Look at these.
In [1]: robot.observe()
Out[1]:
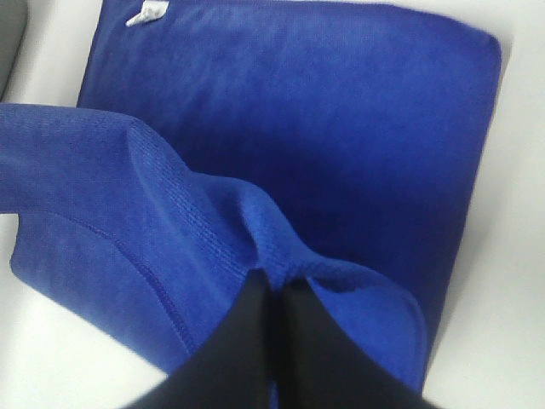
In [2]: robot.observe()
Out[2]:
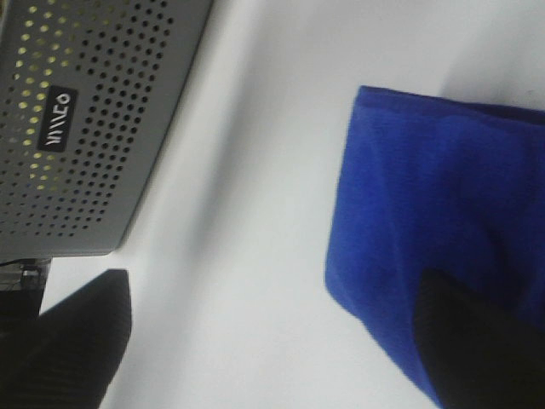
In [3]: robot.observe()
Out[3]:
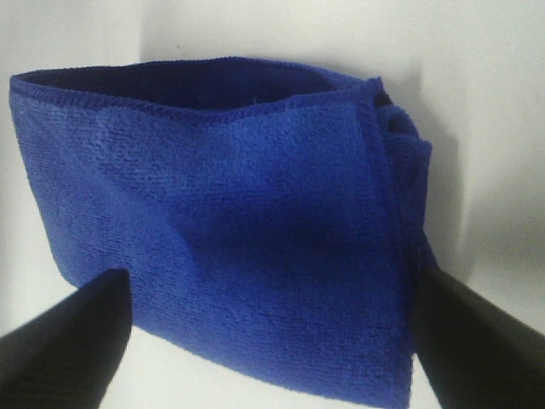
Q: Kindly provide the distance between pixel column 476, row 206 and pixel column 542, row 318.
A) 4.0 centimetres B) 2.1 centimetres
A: A)
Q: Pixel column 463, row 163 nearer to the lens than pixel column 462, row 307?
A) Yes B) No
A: B)
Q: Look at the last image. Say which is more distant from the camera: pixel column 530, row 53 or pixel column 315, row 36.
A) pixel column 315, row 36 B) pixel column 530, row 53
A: A)
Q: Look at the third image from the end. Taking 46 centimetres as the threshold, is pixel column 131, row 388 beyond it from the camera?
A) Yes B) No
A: B)
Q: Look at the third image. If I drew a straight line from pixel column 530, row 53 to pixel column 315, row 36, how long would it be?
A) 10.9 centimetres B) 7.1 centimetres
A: B)
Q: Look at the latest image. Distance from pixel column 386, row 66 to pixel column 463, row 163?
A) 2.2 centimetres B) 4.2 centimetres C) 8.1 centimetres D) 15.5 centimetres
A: B)
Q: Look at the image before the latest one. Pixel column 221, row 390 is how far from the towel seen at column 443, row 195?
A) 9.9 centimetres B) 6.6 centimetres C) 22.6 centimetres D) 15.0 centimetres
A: C)
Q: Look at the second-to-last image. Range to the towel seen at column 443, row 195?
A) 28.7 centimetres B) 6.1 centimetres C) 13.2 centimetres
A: C)
